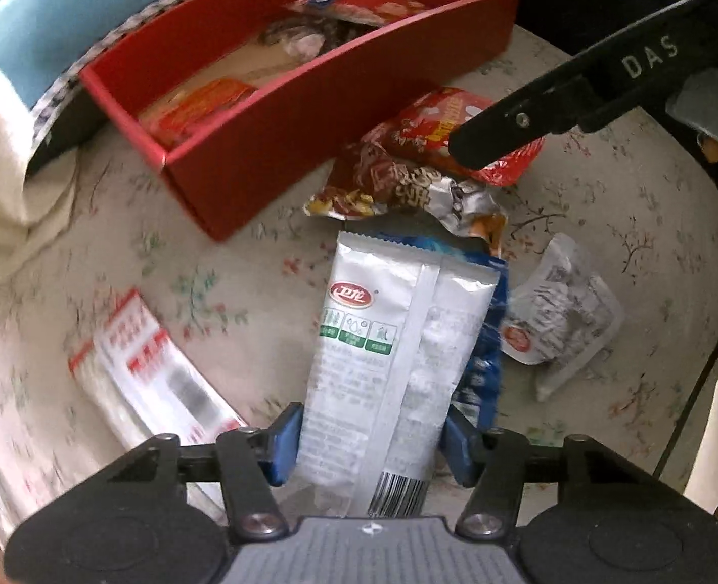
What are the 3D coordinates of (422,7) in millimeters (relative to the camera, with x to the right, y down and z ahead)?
(48, -232, 239)

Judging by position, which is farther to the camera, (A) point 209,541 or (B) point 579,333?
(B) point 579,333

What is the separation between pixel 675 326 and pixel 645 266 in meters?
0.05

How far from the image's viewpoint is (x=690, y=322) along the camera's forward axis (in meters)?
0.20

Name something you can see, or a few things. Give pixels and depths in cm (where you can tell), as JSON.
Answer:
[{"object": "small clear packet", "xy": [561, 311]}, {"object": "red bag", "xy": [444, 120], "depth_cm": 20.6}, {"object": "red-and-white sachet strip", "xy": [150, 368], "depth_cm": 16.1}, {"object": "white snack packet", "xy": [394, 347], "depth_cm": 12.8}, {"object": "floral tablecloth", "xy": [115, 255], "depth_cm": 19.6}, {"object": "blue wrapper", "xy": [484, 368], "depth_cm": 15.2}]

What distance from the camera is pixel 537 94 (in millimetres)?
91

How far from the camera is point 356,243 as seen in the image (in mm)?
127

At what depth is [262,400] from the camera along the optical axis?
16.7 cm

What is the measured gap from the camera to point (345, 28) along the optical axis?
0.805ft

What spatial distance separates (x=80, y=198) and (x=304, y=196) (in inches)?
6.95

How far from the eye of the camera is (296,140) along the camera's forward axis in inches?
7.10

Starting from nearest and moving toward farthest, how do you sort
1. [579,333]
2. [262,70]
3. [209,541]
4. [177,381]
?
[209,541], [177,381], [579,333], [262,70]

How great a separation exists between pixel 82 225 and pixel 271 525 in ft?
0.81

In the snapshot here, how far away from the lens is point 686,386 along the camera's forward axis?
18.3cm

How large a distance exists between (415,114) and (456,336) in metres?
0.15

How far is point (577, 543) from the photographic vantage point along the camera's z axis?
4.6 cm

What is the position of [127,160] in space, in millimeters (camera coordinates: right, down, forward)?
(-170, -100, 227)

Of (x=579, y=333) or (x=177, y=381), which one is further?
(x=579, y=333)
